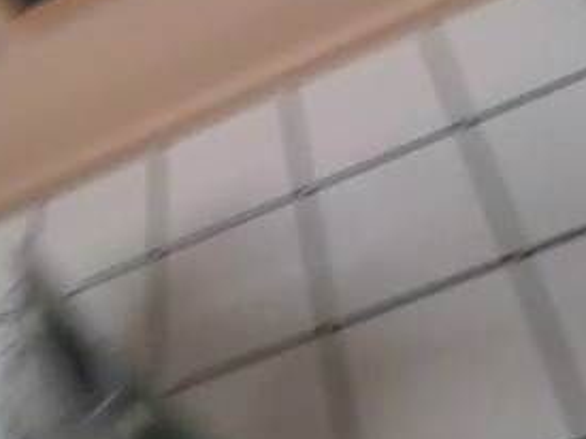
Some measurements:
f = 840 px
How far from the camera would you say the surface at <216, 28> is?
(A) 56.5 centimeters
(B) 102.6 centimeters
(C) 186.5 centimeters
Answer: A
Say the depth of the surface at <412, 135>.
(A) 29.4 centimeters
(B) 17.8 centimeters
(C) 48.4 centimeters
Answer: C
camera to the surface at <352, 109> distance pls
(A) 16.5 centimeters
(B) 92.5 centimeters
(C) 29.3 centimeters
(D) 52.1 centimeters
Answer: D
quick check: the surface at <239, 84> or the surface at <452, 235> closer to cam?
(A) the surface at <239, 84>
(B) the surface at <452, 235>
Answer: B
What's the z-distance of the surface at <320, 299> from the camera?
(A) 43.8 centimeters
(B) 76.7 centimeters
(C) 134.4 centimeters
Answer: A
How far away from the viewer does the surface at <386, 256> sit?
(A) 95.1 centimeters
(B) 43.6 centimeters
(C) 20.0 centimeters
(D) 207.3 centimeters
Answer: B
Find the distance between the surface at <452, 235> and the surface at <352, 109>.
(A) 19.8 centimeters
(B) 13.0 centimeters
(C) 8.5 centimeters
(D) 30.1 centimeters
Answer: B
